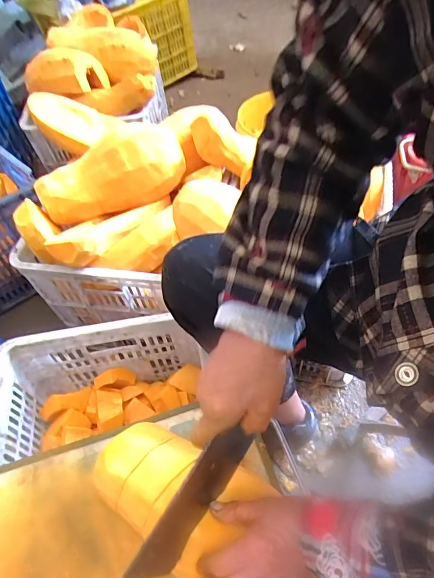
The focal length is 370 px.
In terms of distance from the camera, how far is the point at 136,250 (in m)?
0.81

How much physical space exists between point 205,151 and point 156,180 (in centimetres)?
13.1

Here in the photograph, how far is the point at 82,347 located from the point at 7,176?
2.356 feet

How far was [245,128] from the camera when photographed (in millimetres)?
1229

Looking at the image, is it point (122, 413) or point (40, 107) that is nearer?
point (122, 413)

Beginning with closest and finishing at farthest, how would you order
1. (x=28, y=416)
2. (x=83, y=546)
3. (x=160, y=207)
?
(x=83, y=546) → (x=28, y=416) → (x=160, y=207)

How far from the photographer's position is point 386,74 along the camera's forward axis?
240 millimetres

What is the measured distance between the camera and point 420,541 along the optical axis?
24.4cm

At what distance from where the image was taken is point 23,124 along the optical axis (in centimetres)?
128.2

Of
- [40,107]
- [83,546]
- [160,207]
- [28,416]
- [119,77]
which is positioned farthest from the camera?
[119,77]

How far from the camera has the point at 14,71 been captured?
224.1cm

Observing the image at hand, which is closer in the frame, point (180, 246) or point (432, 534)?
point (432, 534)

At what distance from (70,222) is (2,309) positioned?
1.444ft

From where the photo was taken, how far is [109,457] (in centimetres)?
43.5

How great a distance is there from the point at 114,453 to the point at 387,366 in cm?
35.0

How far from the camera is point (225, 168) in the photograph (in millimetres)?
897

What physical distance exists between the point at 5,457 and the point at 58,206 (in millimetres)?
493

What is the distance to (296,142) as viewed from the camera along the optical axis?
0.30m

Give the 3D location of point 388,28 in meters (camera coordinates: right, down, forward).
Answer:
(0.094, -0.133, 0.219)

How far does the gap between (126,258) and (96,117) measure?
407 mm

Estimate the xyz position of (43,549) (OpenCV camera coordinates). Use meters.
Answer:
(-0.213, 0.325, 0.433)

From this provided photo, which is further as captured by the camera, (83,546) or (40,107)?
(40,107)

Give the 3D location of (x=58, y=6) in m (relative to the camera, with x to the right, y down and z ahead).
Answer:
(-0.576, -1.031, 1.771)
